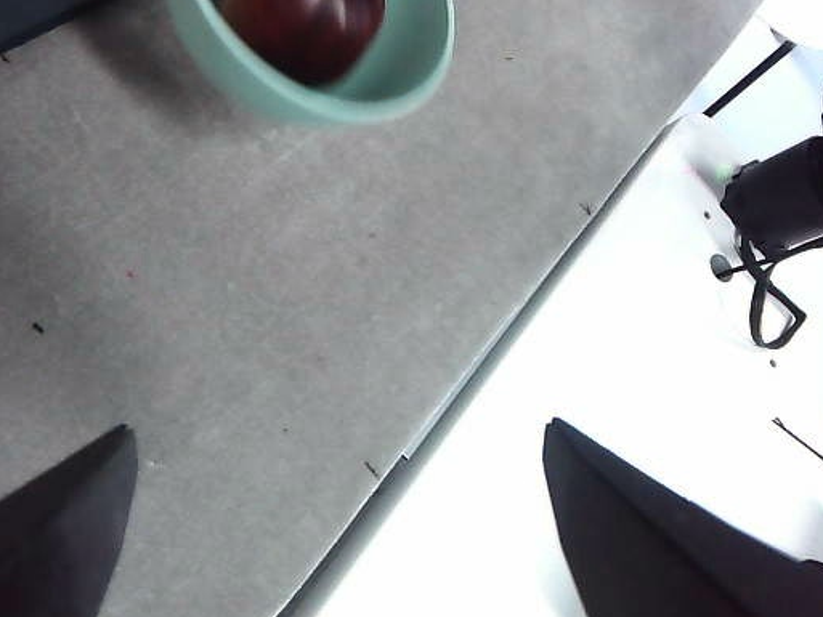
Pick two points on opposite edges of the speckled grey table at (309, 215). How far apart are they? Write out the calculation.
Real size ≈ 25.8 cm
Edges: (73, 22), (480, 355)
Size in the image = sqrt((480 - 73)^2 + (355 - 22)^2) = 526 px
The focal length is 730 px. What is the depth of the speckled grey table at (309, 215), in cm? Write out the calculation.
Depth = focal length * real size / size in the image = 730 * 25.8 / 526 = 35.8 cm
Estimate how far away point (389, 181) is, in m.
0.392
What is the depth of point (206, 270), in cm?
33.4
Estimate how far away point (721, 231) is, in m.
0.497
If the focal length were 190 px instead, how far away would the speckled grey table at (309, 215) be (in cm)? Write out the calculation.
Depth = focal length * real size / size in the image = 190 * 25.8 / 526 = 9.3 cm
